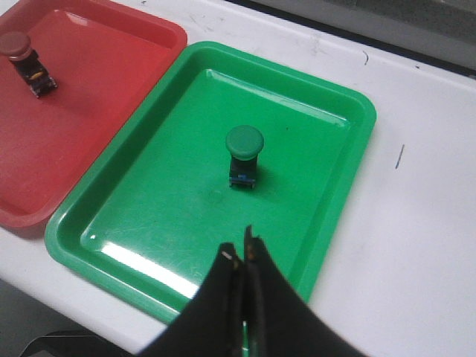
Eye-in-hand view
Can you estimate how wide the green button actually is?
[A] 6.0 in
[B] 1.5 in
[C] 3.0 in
[B] 1.5 in
